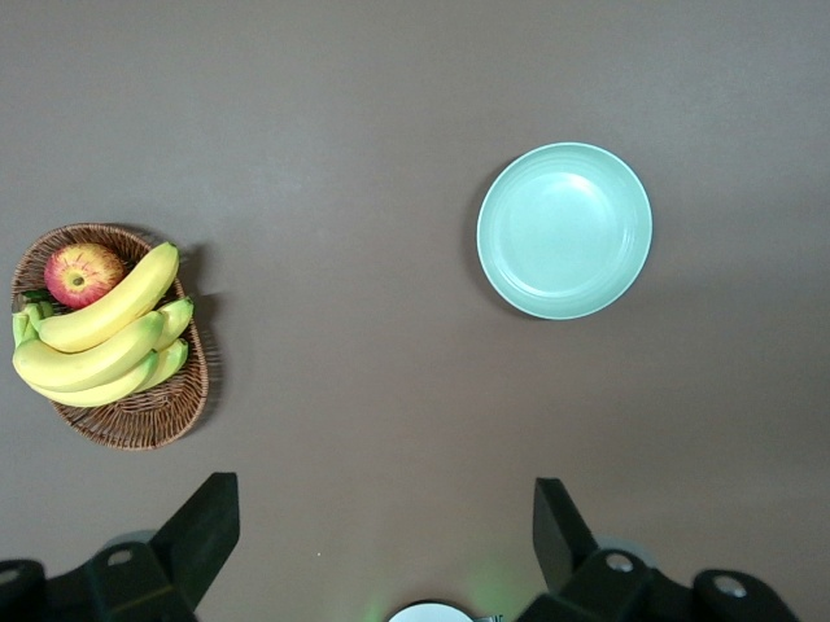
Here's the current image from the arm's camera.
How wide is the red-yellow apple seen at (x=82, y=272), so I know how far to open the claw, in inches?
3.0 in
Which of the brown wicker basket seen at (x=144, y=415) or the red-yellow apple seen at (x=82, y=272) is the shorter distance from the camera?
the red-yellow apple
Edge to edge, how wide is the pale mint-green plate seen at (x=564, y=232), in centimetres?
20.2 cm
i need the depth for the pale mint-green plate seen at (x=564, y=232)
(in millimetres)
588 mm
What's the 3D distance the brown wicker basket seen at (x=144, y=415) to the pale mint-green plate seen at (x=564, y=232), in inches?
22.3 in
